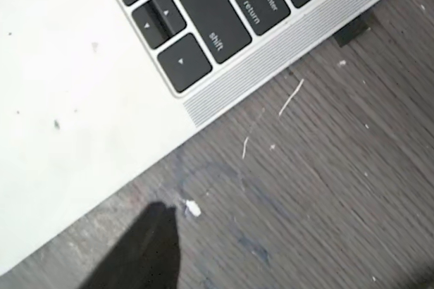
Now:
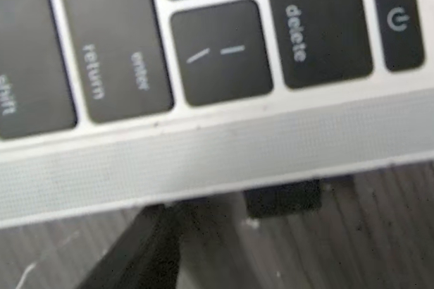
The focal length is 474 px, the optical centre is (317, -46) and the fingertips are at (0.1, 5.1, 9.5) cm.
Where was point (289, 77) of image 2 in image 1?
out of view
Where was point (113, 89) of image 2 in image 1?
[262, 16]
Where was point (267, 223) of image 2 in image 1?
[348, 56]
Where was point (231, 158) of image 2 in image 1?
[322, 22]
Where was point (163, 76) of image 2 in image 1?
[281, 0]
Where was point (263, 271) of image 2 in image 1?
[355, 86]
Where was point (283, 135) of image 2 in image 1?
[340, 1]
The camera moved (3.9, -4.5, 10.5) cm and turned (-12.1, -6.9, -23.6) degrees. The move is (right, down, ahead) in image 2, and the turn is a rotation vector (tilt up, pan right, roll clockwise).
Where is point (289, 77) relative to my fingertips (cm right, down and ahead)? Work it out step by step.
In image 1: out of view, so can't triangulate
Estimated depth ≈ 8.8 cm
Right of the camera ≈ -0.5 cm
Down from the camera ≈ 2.1 cm
Offset = (right, down, depth) - fingertips = (-0.5, 2.1, 8.8) - (0.1, 5.1, 9.5) = (-0.6, -3.0, -0.7) cm
Would closing now pinch that exact spot? no
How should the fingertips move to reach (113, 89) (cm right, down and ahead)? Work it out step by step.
In image 1: (262, 16)
Lens distortion: small
Corrected for the turn = (262, 16) rotated by (12.1, 6.9, 23.6) degrees = (318, -97)
Shift in x = 318 - 113 = 205 px
Pixels from centre = 318 - 317 = 1 px
Depth = (focal length * move right - pixels from centre * move ahead) / shift = (474 * 3.9 - 1 * 10.5) / 205 = (1848.6 - 10.5) / 205 = 1838.1 / 205 = 9.0 cm
Right of the camera ≈ -3.8 cm
Down from the camera ≈ 2.4 cm
Offset = (right, down, depth) - fingertips = (-3.8, 2.4, 9.0) - (0.1, 5.1, 9.5) = (-3.9, -2.7, -0.5) cm
Would closing now pinch that exact spot? no
